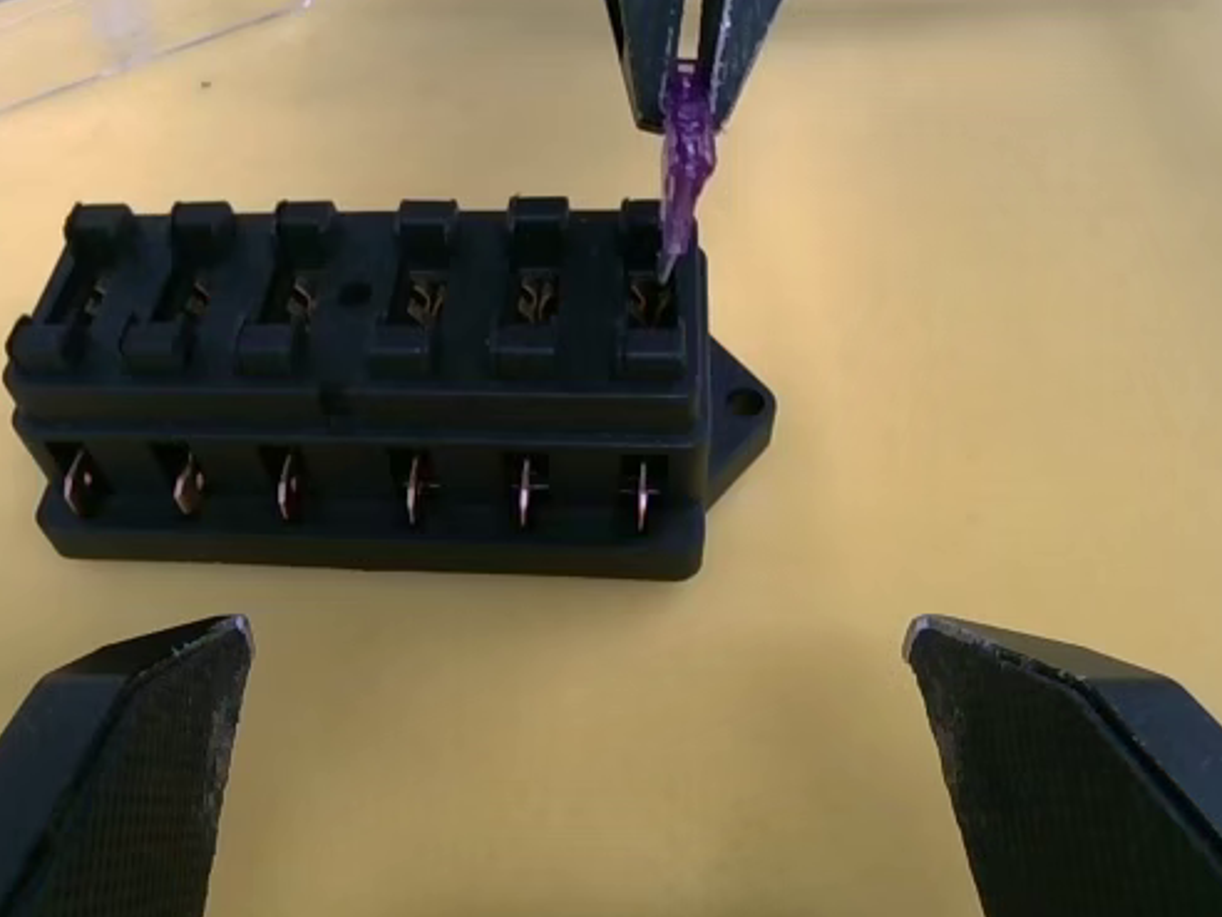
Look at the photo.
Question: Check whether the width of the fuse box is under 3 cm.
Answer: no

Question: Longest side of the fuse box — how long? Use centimeters. Tell me briefly.
Answer: around 10.5 cm

Question: Can you tell how far the fuse box is from the camera? Use centimeters. Tell me briefly.
Answer: Estimated at 12.2 cm.

